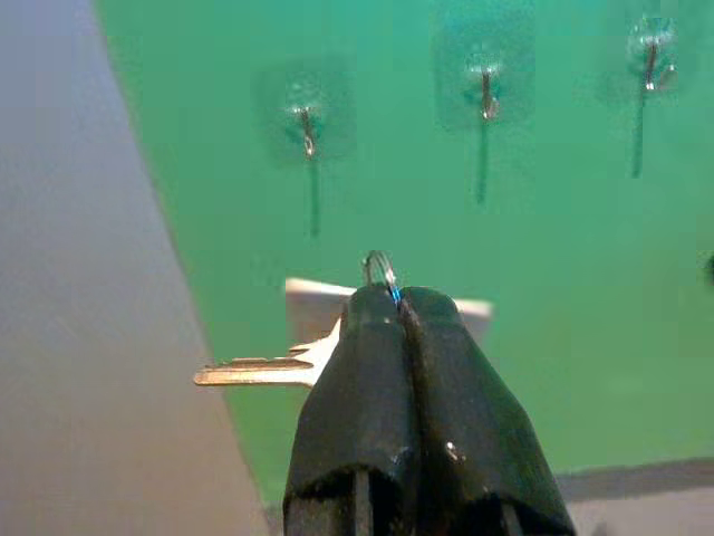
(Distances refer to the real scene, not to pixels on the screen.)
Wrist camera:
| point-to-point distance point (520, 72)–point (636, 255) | 0.14 meters |
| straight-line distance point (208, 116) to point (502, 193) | 0.17 meters |
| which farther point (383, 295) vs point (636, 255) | point (636, 255) |
